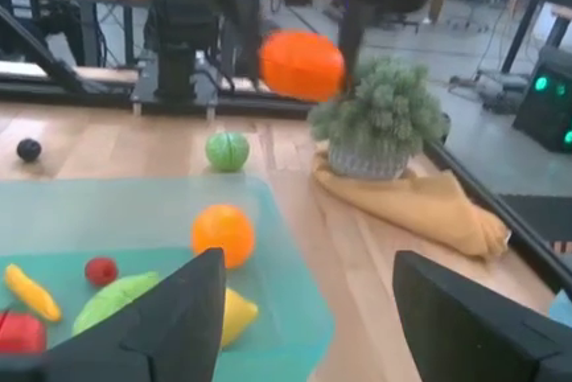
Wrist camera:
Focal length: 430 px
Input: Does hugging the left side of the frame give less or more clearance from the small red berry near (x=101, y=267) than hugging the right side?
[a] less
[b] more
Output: a
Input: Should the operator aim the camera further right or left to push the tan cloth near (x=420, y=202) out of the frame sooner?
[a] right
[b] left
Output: b
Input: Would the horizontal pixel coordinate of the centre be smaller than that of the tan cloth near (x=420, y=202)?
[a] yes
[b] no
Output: a
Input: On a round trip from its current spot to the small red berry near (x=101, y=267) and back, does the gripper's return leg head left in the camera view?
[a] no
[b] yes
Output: a
